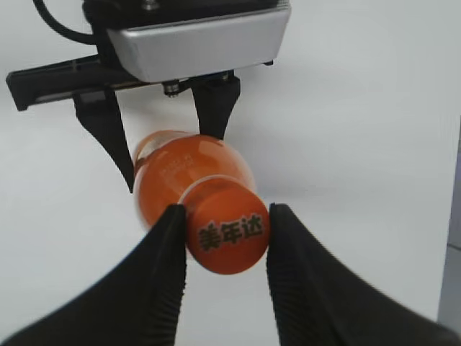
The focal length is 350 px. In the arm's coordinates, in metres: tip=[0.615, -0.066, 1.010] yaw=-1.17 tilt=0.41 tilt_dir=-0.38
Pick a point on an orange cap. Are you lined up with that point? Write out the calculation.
Orange cap: at (228, 232)
Going straight down, the gripper lands at: (228, 234)
Error right in the picture ≈ -0.003 m
Error up in the picture ≈ 0.003 m
Picture right, in the arm's axes = (cos(yaw), sin(yaw)) = (cos(-1.17), sin(-1.17)) = (0.390, -0.921)
Picture up, in the arm's axes = (-sin(yaw), cos(yaw)) = (0.921, 0.390)
Move = error right × picture right + error up × picture up = -0.003 × (0.390, -0.921) + 0.003 × (0.921, 0.390) = (0.002, 0.004) m
Target = tip + move = (0.615, -0.066) + (0.002, 0.004) = (0.617, -0.062) m
Distance to move = √(0.002² + 0.004²) = 0.004 m
Lined up (within 0.02 m)? 0.004 < 0.02, so yes
